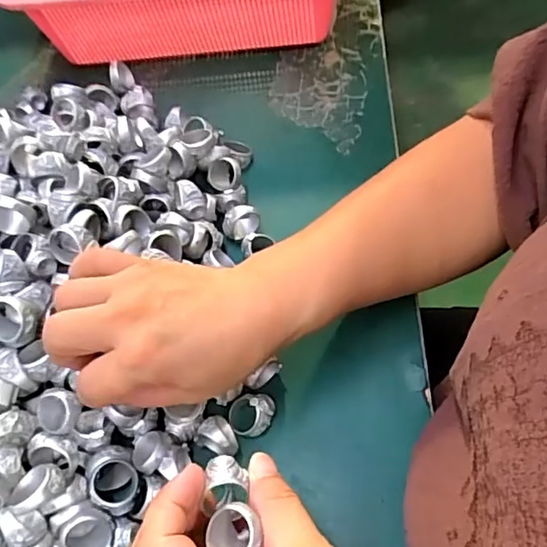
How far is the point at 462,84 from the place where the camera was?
5.447 feet

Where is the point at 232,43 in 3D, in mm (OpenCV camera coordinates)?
(-33, -203, 510)

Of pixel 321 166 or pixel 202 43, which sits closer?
pixel 321 166

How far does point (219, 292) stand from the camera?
28.4 centimetres

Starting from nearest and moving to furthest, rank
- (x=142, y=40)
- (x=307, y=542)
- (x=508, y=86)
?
(x=307, y=542), (x=508, y=86), (x=142, y=40)

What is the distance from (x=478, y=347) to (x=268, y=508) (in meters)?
0.12

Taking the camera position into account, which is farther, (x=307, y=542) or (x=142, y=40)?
(x=142, y=40)

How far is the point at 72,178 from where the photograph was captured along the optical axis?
368 mm

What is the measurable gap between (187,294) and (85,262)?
59 millimetres

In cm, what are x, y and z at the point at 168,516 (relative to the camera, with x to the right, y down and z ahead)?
(-4.2, 9.9, 21.3)

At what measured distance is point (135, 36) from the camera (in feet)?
1.64

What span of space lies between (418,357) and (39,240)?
9.53 inches

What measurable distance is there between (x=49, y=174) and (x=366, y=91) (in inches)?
10.72

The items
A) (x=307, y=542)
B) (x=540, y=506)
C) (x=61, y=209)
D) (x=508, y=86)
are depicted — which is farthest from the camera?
(x=61, y=209)

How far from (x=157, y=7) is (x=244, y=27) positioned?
0.239ft

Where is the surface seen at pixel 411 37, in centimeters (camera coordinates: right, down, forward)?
(42.7, -70.5, 167.0)

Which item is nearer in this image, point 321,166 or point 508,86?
point 508,86

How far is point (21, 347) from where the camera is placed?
31.7 centimetres

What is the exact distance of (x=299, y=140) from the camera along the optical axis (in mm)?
459

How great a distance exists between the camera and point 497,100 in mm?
297

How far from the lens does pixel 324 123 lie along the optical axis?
1.536 ft

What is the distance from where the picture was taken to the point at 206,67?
0.53m

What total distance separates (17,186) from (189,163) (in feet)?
0.38
